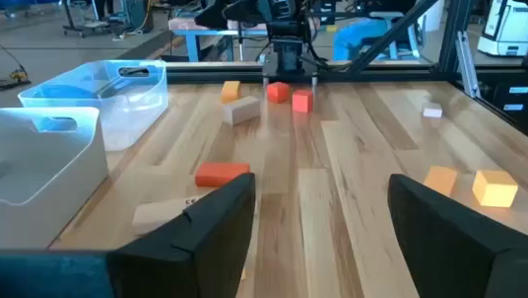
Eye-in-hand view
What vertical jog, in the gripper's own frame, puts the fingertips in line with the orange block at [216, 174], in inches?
The gripper should go 4.5 inches down.

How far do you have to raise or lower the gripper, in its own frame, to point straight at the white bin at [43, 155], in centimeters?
In the tool frame, the vertical correction needed to align with the white bin at [43, 155] is 10.1 centimeters down.

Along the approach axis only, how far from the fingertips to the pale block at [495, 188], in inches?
7.7 inches or so.

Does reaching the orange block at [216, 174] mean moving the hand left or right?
Hmm, left.

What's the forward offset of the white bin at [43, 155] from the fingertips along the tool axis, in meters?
Something like 0.257 meters.

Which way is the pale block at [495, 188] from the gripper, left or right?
Right!

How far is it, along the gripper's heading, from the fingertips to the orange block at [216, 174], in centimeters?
23.3 centimeters.

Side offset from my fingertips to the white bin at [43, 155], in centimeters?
32.3 centimeters left, more or less.

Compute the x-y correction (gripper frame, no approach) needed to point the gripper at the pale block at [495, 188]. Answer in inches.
It's 7.6 inches right and 4.3 inches down in the gripper's frame.

